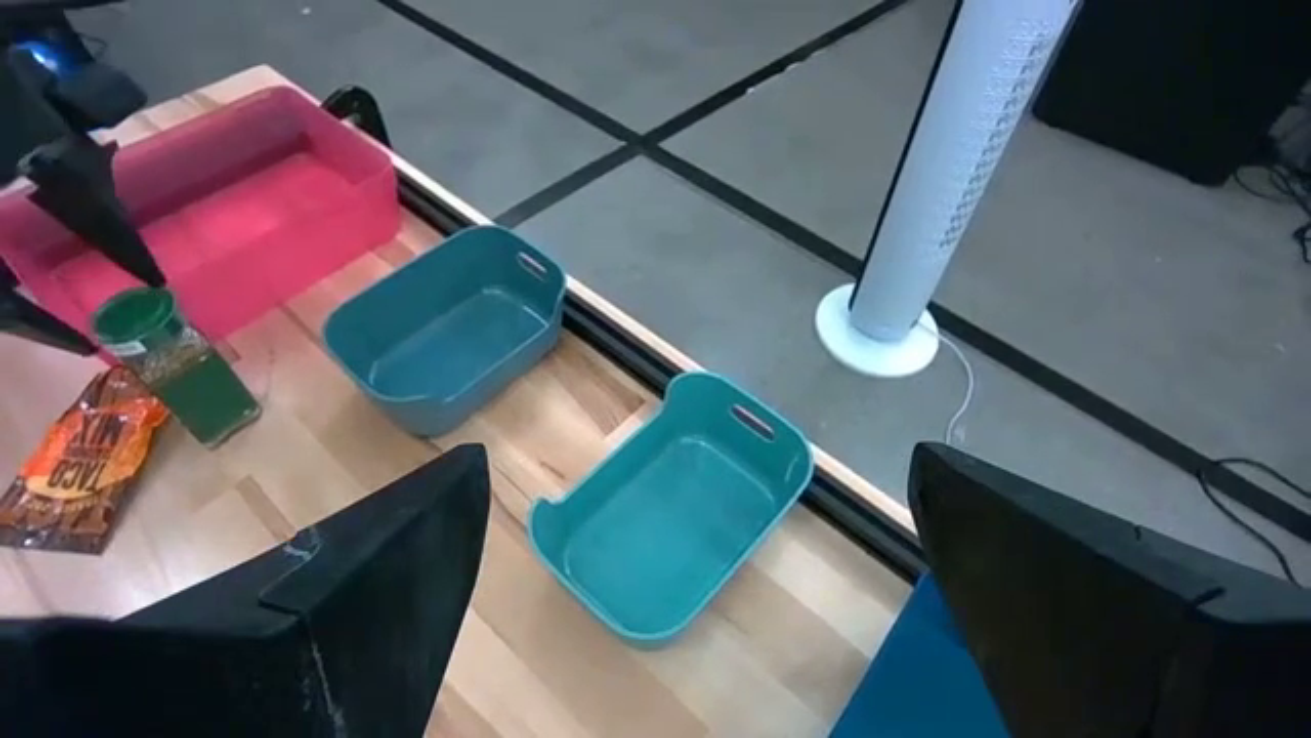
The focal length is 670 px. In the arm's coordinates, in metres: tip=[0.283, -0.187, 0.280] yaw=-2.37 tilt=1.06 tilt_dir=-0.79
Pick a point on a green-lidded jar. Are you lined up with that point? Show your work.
Green-lidded jar: at (183, 370)
Going straight down, the gripper lands: below the picture
Gap right in the picture ~ -0.298 m
Gap up in the picture ~ 0.199 m
Picture right, in the arm's axes = (cos(yaw), sin(yaw)) = (cos(-2.37), sin(-2.37)) = (-0.717, -0.697)
Picture up, in the arm's axes = (-sin(yaw), cos(yaw)) = (0.697, -0.717)
Move = gap right * picture right + gap up * picture up = -0.298 * (-0.717, -0.697) + 0.199 * (0.697, -0.717) = (0.352, 0.065) m
Target = tip + move = (0.283, -0.187) + (0.352, 0.065) = (0.635, -0.122) m
Length of the move = sqrt(0.352**2 + 0.065**2) = 0.358 m
Lined up (within 0.02 m)? 0.358 >= 0.02, so no
